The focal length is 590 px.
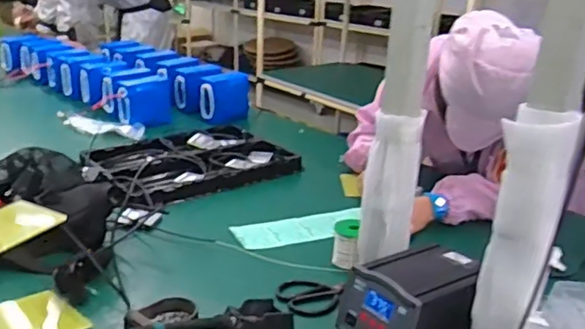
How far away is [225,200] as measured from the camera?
1266mm

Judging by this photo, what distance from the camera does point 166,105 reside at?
176.2 centimetres

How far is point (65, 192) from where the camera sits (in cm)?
108.8

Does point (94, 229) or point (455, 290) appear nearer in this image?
point (455, 290)

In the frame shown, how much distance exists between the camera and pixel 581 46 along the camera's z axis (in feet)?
2.02

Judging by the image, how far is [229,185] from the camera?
1.33 meters

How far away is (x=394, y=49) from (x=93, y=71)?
4.313 ft

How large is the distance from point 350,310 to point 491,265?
8.18 inches

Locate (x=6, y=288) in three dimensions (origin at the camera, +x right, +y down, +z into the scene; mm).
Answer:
(-465, 201, 911)

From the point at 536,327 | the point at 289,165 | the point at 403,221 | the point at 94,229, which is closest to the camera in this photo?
the point at 536,327

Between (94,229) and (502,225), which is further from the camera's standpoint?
(94,229)

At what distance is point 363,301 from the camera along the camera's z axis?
80.0 cm

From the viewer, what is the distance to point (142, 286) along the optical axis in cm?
102.0

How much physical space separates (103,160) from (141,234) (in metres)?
0.35

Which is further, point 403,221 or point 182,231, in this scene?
point 182,231

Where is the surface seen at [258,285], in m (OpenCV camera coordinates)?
(-0.061, 0.213, 1.015)

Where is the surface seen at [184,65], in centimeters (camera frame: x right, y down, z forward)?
(-34.7, -31.4, 187.2)

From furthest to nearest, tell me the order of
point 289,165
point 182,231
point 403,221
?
point 289,165
point 182,231
point 403,221

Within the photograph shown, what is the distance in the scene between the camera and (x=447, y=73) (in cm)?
103.9

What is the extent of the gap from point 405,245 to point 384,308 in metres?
0.12

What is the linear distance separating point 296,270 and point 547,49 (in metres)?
0.55

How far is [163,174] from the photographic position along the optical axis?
4.347 feet

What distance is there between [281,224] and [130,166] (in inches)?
16.67
